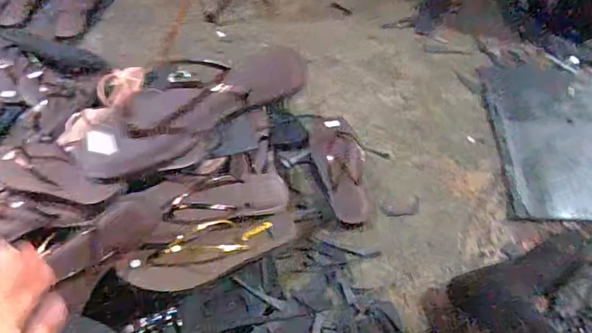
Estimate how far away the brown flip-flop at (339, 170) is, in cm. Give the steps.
Edge pixels: (323, 117), (364, 222)
Real size ~ 20.5 cm
Size in the image = sqrt((364 - 323)**2 + (222 - 117)**2) = 113 px
Focal length ~ 470 px
Depth = focal length * real size / size in the image = 470 * 20.5 / 113 = 85.3 cm
